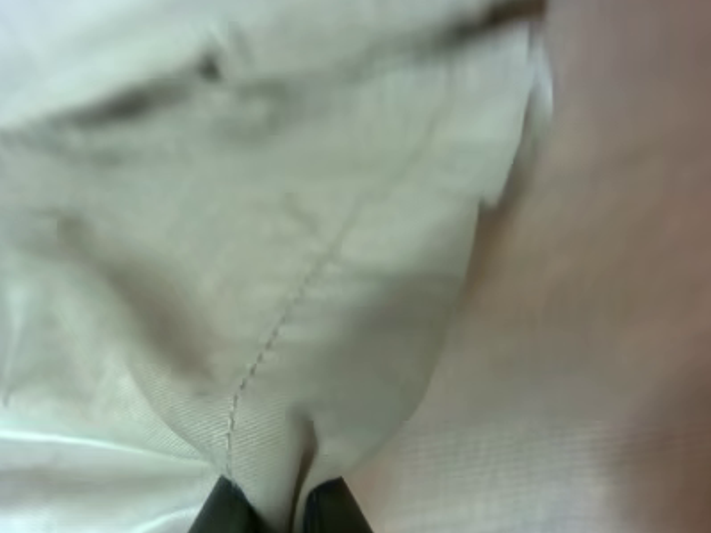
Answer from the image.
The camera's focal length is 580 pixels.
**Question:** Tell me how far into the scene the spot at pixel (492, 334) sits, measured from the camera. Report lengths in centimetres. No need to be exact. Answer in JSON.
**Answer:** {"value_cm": 30}

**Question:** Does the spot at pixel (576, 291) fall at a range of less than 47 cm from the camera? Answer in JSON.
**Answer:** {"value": true}

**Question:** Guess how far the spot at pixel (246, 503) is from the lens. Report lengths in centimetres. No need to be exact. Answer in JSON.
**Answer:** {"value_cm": 8}

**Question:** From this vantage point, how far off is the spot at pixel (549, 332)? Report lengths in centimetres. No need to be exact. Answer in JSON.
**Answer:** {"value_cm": 29}

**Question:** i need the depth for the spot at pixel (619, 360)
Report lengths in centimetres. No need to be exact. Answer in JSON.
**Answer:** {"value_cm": 29}

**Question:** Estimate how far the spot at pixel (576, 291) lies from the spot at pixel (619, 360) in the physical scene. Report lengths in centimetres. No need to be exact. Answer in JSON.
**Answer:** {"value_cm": 4}

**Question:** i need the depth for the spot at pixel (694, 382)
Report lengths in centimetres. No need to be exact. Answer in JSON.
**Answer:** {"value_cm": 28}

